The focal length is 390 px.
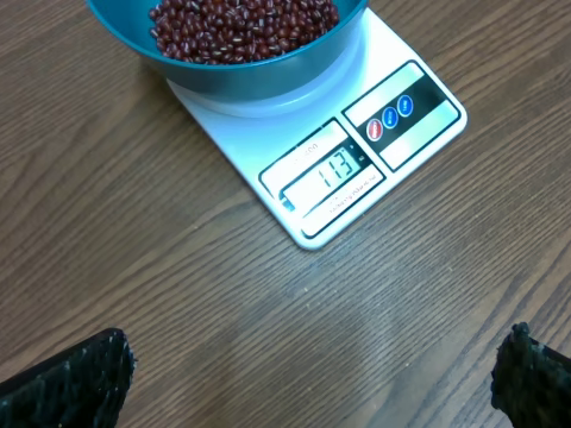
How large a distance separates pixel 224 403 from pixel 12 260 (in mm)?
176

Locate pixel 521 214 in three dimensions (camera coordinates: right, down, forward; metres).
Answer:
(0.165, 0.000, 0.255)

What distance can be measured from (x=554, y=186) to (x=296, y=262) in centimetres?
19.1

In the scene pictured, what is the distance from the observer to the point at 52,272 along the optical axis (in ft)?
0.907

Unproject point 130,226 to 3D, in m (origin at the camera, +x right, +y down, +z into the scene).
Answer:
(-0.107, 0.009, 0.280)

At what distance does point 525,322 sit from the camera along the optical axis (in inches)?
9.34

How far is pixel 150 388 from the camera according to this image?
0.251 meters

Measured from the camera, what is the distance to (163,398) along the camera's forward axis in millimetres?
248

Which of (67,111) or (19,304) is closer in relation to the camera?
(19,304)

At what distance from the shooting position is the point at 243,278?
0.263 meters

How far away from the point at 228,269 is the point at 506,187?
203 mm

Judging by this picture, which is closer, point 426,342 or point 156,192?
point 426,342

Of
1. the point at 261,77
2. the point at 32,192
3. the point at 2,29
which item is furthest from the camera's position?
the point at 2,29

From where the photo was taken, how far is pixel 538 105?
10.79 inches

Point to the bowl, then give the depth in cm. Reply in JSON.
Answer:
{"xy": [246, 71], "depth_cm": 19.0}

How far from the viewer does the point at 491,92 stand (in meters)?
0.280

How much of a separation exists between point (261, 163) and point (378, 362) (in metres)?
0.150

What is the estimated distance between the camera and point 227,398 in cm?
24.5
